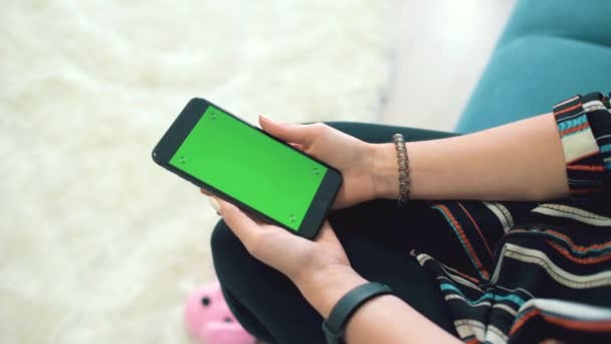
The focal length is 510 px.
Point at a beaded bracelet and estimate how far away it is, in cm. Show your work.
Position in the image: (402, 170)
Edges: (400, 134), (404, 205)
Span in the image = sqrt((404 - 400)^2 + (205 - 134)^2) = 71 px
Actual span: about 5.8 cm
Depth = focal length * actual span / span in the image = 510 * 5.8 / 71 = 41.7 cm
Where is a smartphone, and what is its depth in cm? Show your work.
Position in the image: (249, 168)
Edges: (169, 130), (330, 206)
Span in the image = sqrt((330 - 169)^2 + (206 - 130)^2) = 178 px
Actual span: about 14.8 cm
Depth = focal length * actual span / span in the image = 510 * 14.8 / 178 = 42.4 cm
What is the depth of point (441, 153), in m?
0.413
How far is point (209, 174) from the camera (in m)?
0.422
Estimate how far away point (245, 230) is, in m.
0.390
